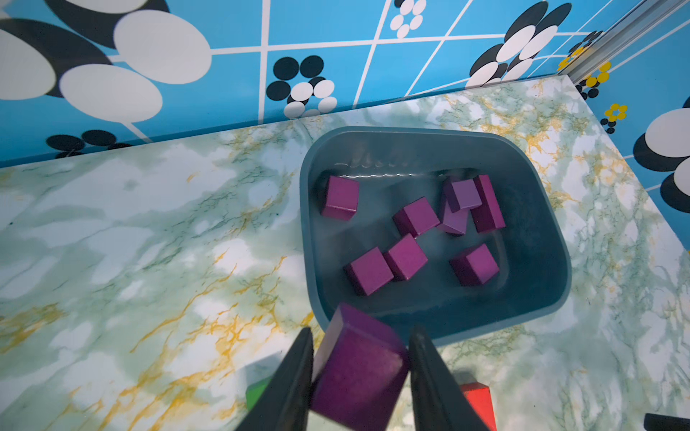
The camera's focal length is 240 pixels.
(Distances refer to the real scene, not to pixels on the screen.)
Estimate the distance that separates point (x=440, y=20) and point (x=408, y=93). 9.9 cm
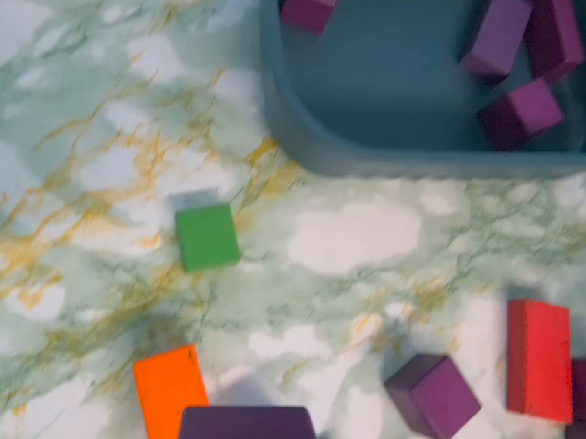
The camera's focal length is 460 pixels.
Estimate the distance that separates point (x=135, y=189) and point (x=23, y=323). 8.5 cm
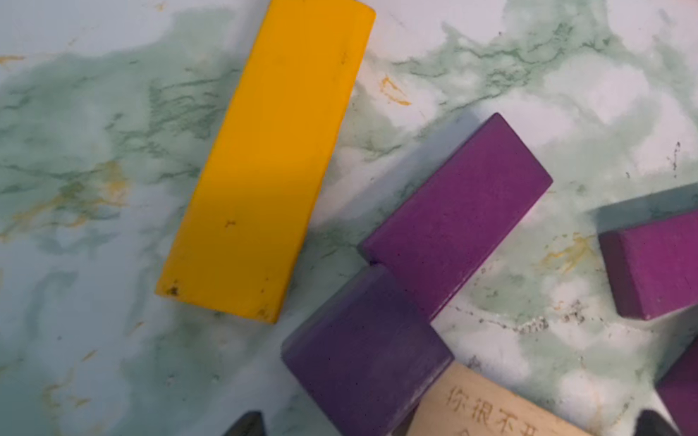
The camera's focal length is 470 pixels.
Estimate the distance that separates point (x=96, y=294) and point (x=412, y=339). 8.4 cm
